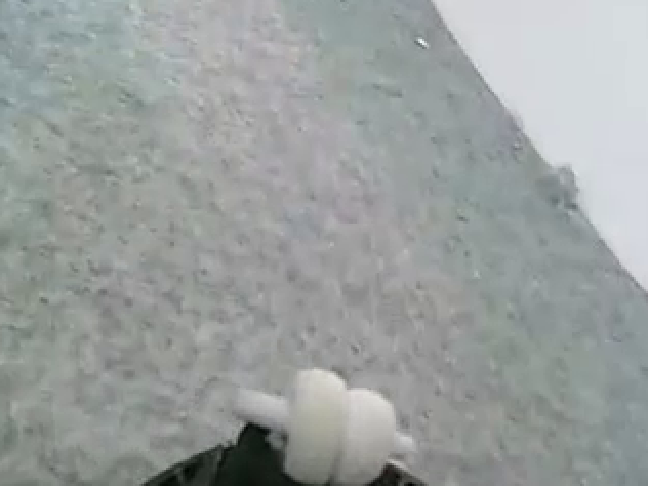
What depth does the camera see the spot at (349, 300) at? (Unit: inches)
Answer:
15
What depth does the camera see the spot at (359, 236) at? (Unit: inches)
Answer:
17
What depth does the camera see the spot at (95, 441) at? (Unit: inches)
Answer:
11
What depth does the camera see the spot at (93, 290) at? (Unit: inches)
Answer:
13
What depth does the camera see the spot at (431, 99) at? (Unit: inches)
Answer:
22
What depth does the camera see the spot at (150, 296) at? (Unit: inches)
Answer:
13
